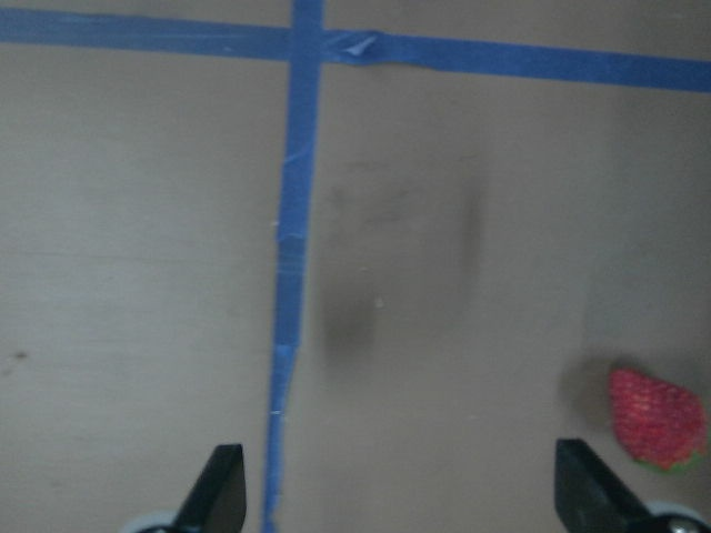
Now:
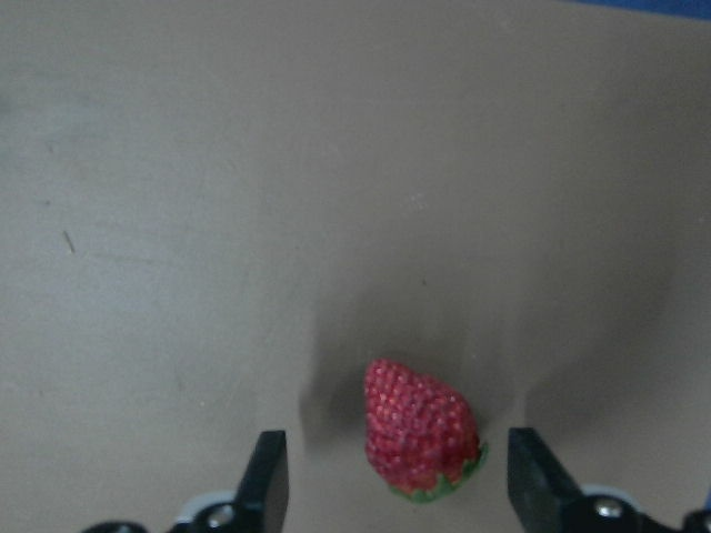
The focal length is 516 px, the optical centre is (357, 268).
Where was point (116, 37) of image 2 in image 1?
[428, 135]
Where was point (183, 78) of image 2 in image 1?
[478, 163]
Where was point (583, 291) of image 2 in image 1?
out of view
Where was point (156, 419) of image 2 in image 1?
[436, 431]
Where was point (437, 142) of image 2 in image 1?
[664, 199]
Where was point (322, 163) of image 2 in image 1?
[579, 220]
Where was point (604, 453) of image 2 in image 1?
out of view
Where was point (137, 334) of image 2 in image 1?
[426, 364]
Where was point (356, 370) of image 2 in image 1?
[595, 376]
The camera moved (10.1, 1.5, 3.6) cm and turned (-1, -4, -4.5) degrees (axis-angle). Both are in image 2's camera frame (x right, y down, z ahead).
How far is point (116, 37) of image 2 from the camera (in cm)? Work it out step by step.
Same point in image 1: (428, 135)
Lens distortion: small
With the camera's turn undone = (428, 135) rotated by (1, 4, 4.5) degrees = (476, 131)
Disparity in x = 476 - 116 = 360 px
Pixels from centre = 476 - 357 = 119 px
Depth = (focal length * move right - pixels from centre * move ahead) / disparity = (516 * 10.1 - 119 * 3.6) / 360 = (5211.6 - 428.4) / 360 = 4783.2 / 360 = 13.3 cm
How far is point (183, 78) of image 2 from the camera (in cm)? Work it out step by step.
Same point in image 1: (478, 163)
Lens distortion: small
With the camera's turn undone = (478, 163) rotated by (1, 4, 4.5) degrees = (526, 163)
Disparity in x = 526 - 183 = 343 px
Pixels from centre = 526 - 357 = 169 px
Depth = (focal length * move right - pixels from centre * move ahead) / disparity = (516 * 10.1 - 169 * 3.6) / 343 = (5211.6 - 608.4) / 343 = 4603.2 / 343 = 13.4 cm
